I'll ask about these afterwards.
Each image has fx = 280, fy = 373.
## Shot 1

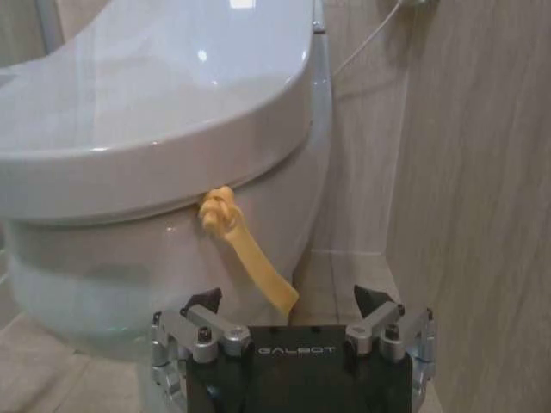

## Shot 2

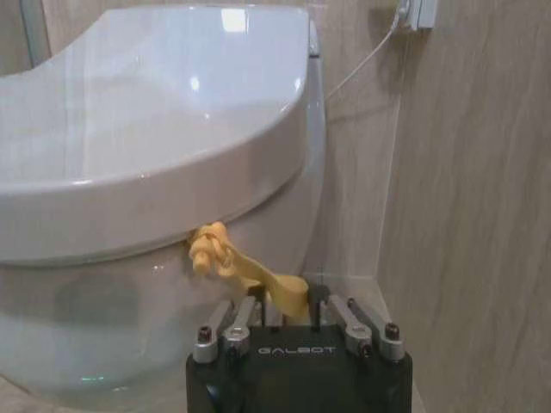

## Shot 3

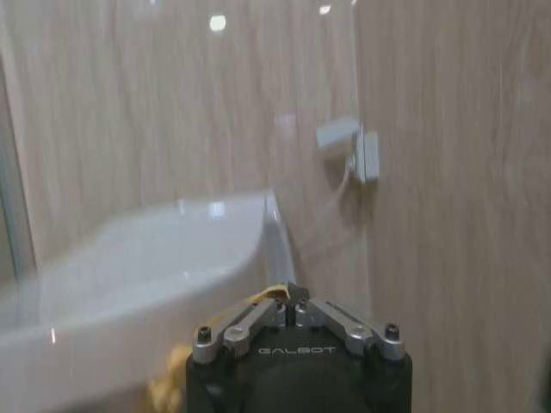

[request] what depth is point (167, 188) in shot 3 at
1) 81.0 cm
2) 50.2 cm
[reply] 1
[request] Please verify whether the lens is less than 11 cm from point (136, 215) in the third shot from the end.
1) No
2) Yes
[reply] 1
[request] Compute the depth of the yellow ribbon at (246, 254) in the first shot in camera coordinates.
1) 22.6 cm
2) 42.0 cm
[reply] 1
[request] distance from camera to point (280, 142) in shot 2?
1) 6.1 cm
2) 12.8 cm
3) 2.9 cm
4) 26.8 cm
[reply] 4
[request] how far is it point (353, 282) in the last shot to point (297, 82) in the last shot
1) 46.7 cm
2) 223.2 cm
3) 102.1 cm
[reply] 1
